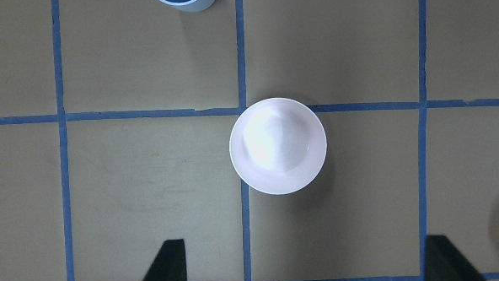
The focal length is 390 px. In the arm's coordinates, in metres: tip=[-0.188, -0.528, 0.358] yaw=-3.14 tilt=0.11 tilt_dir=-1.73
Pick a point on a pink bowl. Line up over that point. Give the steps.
Pink bowl: at (278, 146)
Going straight down, the gripper lands at: (279, 147)
Offset right in the image ≈ -0.001 m
Offset up in the image ≈ 0.002 m
Image right, in the arm's axes = (cos(yaw), sin(yaw)) = (cos(-3.14), sin(-3.14)) = (-1.000, -0.002)
Image up, in the arm's axes = (-sin(yaw), cos(yaw)) = (0.002, -1.000)
Move = offset right × image right + offset up × image up = -0.001 × (-1.000, -0.002) + 0.002 × (0.002, -1.000) = (0.001, -0.002) m
Goal = tip + move = (-0.188, -0.528) + (0.001, -0.002) = (-0.187, -0.530) m
Distance to move = √(0.001² + (-0.002)²) = 0.002 m
Already lined up (within 0.02 m)? 0.002 < 0.02, so yes
